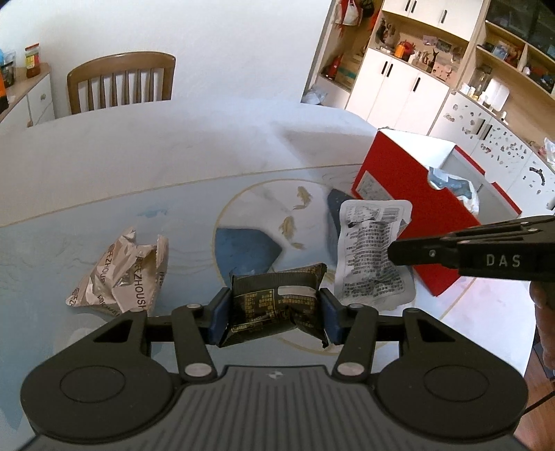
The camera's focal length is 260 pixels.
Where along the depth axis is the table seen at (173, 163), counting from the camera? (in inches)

14.2 in

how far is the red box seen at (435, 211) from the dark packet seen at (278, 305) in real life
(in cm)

23.7 cm

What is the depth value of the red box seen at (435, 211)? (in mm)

260 mm

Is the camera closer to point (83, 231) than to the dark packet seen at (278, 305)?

No

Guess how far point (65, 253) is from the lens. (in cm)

20.5 cm

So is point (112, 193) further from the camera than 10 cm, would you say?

Yes

